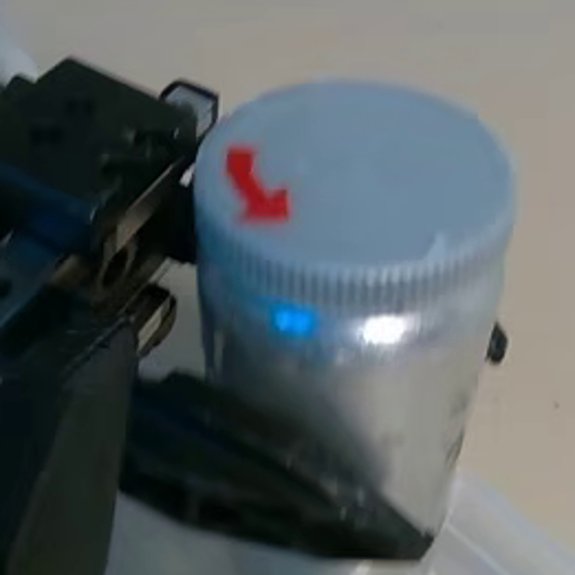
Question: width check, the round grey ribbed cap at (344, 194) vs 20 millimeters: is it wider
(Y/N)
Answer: Y

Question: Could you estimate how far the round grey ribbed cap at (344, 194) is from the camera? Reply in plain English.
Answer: The picture puts the round grey ribbed cap at (344, 194) at a depth of 144 millimeters.

